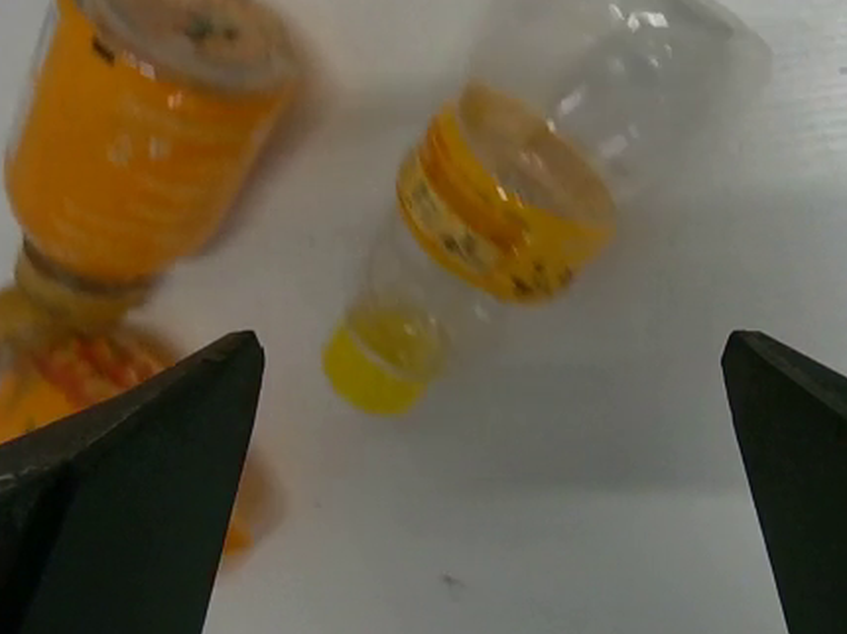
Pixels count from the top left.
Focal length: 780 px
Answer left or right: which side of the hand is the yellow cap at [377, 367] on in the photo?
Left

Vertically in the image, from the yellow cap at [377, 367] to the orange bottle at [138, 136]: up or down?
Up

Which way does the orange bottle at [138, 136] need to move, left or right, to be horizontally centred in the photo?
Right

